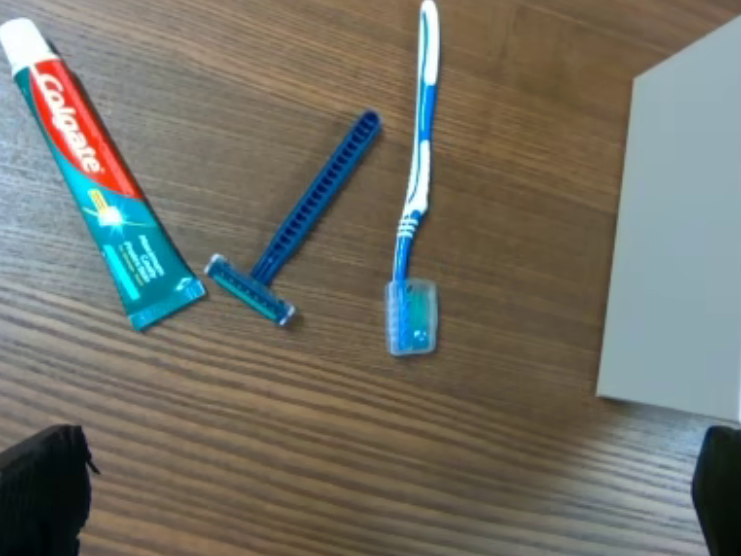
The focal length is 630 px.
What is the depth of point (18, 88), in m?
0.286
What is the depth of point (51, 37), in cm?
29.3
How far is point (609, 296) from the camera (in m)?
0.342
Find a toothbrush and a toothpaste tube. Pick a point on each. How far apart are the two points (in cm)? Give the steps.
Toothbrush: at (409, 292), depth ≈ 31.3 cm
Toothpaste tube: at (158, 284), depth ≈ 28.2 cm
Offset in the image plane ≈ 11.3 cm
Depth offset = 31.3 - 28.2 = 3.1 cm
Straight-line distance = √(offset in the image plane² + depth offset²) = √(11.3² + 3.1²) = 11.7 cm
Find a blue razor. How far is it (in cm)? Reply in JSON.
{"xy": [246, 284], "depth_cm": 29.1}
